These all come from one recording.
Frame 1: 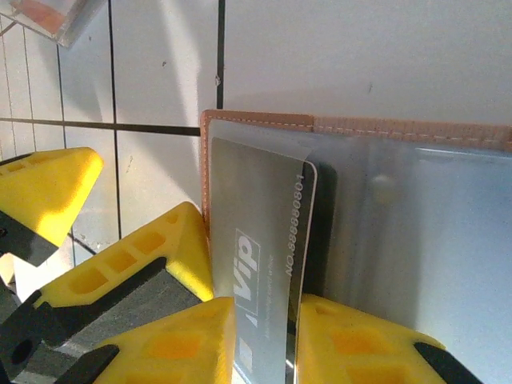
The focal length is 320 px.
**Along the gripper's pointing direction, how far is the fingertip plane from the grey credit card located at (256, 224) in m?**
~0.013 m

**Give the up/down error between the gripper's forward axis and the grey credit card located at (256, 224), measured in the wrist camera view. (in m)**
0.022 m up

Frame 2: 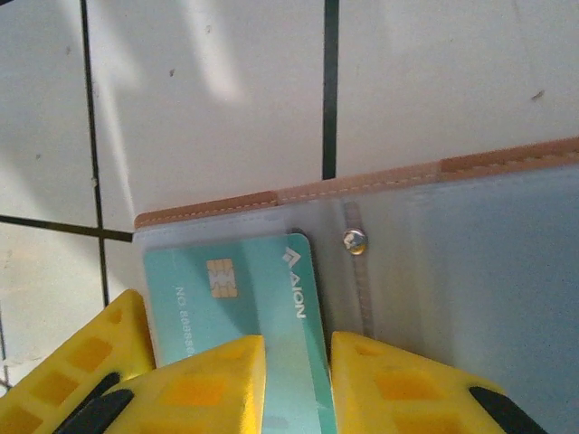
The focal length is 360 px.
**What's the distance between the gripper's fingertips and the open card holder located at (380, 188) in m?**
~0.047 m

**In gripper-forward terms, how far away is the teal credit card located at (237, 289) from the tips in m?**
~0.014 m

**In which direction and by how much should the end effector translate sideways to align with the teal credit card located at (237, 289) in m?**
0.017 m left

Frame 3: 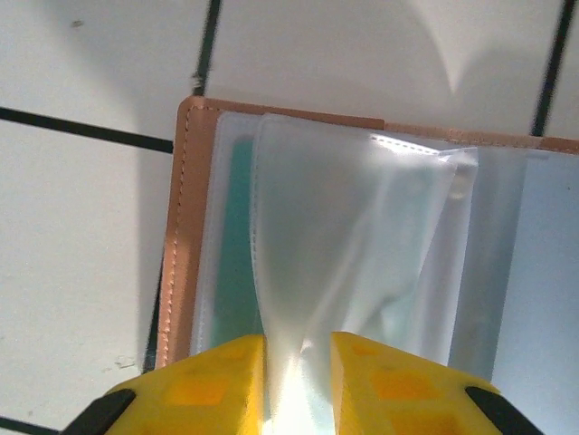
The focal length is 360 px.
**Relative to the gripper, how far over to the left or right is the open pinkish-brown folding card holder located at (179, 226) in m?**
0.035 m left

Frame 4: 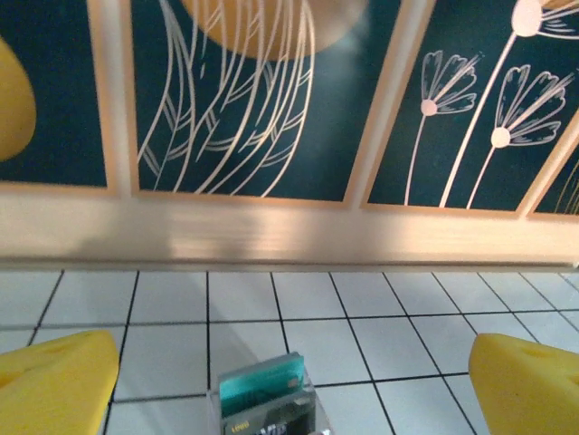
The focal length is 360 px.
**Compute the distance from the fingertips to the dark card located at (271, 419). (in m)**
~0.276 m

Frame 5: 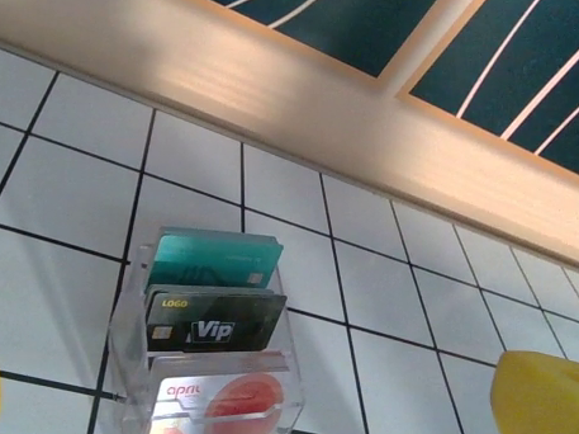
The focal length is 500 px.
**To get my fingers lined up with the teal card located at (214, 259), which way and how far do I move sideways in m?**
0.017 m left

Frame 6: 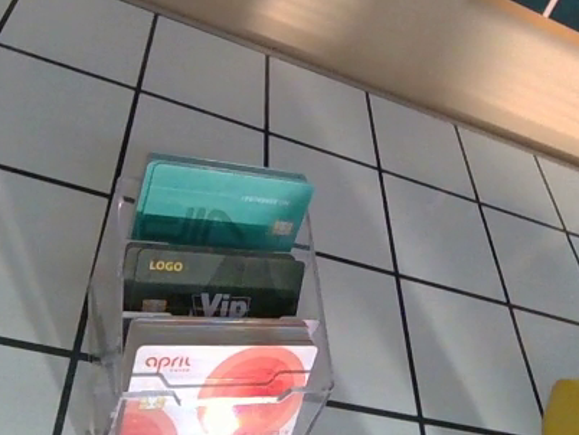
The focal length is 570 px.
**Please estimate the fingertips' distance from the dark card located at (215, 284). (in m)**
~0.179 m

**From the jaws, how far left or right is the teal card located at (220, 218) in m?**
0.019 m left

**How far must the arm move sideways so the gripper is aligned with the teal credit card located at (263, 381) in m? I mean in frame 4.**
0.026 m left

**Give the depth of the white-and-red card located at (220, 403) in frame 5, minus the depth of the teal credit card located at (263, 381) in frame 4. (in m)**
-0.058 m

